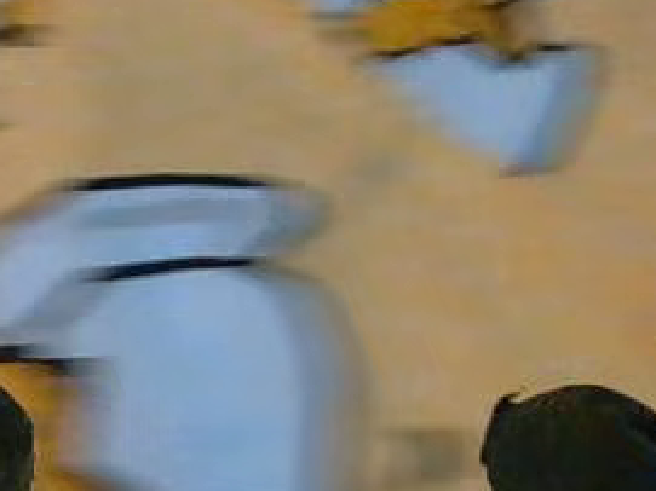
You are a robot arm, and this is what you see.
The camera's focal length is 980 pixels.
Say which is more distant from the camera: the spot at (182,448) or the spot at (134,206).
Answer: the spot at (134,206)
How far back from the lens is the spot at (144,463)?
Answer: 28.3 cm
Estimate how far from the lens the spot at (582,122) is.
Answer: 41.1 cm
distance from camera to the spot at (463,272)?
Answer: 33.5 cm
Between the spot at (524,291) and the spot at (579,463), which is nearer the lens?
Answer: the spot at (579,463)
